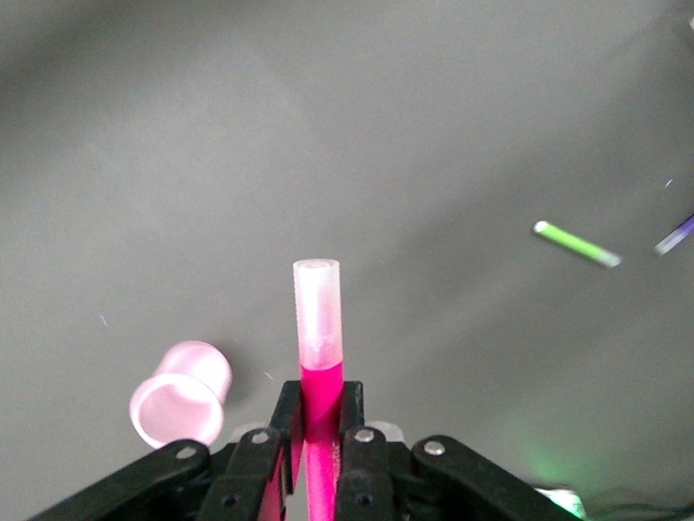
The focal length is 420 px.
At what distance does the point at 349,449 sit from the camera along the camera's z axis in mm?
114

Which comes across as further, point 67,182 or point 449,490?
point 67,182

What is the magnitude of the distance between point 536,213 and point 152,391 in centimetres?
51.0

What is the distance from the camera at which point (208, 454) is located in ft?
0.370

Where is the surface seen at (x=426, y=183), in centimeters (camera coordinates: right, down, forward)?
(9.4, -10.0, 51.8)

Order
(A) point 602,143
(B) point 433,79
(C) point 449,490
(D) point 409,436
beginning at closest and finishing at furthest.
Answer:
(C) point 449,490 < (B) point 433,79 < (A) point 602,143 < (D) point 409,436

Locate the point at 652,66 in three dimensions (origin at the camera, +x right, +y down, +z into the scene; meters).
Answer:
(0.377, -0.248, 0.521)

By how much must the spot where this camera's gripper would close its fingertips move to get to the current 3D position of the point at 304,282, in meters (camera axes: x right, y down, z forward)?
(-0.006, -0.056, -0.018)

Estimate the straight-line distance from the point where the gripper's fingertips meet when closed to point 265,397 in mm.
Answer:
417

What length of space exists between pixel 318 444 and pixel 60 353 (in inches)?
19.46

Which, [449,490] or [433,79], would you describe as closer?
[449,490]

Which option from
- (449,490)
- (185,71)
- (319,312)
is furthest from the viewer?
(185,71)

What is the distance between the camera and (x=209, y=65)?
458 millimetres

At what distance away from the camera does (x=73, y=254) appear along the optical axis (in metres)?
0.483

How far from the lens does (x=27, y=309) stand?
49.0 centimetres

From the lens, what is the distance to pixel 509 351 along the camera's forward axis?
23.01 inches

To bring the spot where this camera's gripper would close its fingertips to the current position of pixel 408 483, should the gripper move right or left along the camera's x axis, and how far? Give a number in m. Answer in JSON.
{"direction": "right", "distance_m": 0.025}

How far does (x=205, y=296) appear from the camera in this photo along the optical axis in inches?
20.22

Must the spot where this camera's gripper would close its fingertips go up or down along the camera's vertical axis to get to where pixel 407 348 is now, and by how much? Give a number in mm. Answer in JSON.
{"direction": "down", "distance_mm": 50}

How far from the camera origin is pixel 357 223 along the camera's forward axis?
1.699 ft

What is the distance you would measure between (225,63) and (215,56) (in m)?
0.012

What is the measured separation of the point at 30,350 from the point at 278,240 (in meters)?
0.324

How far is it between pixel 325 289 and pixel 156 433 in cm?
40.7

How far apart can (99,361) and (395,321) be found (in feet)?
1.225

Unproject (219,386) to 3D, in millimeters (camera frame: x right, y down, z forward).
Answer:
(-147, 137, 472)

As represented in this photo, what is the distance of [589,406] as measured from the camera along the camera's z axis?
0.622 metres

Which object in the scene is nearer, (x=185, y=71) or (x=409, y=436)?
(x=185, y=71)
